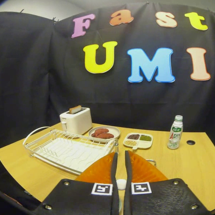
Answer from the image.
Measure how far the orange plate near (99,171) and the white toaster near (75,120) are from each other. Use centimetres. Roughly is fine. 61 centimetres
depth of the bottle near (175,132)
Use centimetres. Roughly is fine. 47 centimetres
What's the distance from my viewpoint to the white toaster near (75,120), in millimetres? 671 millimetres
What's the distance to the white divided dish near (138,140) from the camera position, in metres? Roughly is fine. 0.61 metres
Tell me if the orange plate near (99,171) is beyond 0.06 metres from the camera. yes
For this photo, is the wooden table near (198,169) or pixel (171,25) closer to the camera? the wooden table near (198,169)
